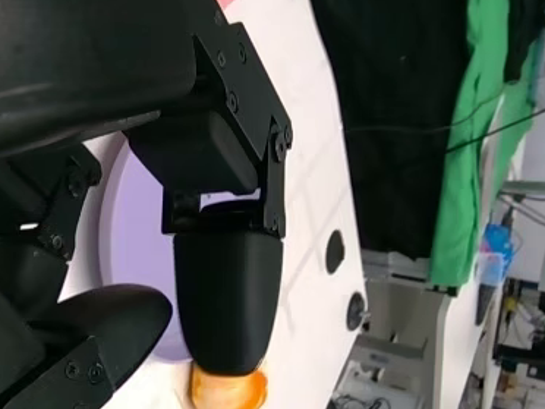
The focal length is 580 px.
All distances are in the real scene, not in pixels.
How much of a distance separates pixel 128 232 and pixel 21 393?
0.954ft

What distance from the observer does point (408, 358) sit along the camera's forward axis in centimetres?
140.1

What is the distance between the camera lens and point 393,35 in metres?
0.912

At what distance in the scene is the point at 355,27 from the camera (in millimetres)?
921

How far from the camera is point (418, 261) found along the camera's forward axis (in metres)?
1.115

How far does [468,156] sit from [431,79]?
14.2cm

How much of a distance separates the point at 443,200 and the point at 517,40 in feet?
1.250

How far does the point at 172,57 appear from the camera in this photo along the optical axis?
9.2cm

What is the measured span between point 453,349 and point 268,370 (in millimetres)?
834

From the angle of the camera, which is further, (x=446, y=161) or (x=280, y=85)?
(x=446, y=161)

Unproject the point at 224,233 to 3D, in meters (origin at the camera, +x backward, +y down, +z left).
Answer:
(-0.131, 0.007, 0.011)

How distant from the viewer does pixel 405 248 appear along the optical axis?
1.104 metres

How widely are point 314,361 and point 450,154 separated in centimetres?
43.7

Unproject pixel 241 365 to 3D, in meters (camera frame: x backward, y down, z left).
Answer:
(-0.133, 0.037, 0.007)

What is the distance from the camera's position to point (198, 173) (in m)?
0.130

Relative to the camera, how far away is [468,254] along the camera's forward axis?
1.067 m

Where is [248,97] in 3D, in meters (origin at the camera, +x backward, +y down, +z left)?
(-0.135, -0.024, 0.006)

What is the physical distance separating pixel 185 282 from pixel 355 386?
2.723 m

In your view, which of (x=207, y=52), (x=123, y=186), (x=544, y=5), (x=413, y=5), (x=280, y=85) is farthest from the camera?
(x=544, y=5)

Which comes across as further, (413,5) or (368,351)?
(368,351)

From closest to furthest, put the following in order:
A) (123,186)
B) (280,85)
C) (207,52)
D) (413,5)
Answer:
(207,52)
(123,186)
(280,85)
(413,5)

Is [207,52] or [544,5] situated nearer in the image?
[207,52]

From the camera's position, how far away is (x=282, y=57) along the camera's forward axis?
0.570 meters
